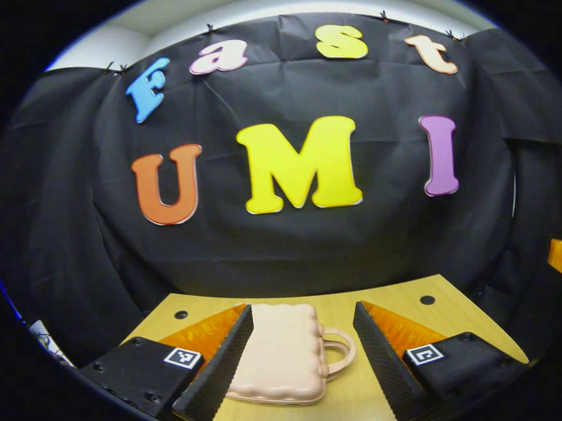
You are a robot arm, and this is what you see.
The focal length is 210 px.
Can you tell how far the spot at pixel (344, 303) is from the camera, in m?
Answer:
0.559
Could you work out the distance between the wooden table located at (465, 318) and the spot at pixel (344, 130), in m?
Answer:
0.716
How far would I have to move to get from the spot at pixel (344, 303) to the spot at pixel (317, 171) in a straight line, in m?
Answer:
0.463
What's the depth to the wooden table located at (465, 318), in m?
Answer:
0.316
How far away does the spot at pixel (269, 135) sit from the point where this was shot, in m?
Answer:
0.549
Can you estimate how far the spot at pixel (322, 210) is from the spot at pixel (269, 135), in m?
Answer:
0.288
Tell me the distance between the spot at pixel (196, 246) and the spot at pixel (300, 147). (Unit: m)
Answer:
0.486
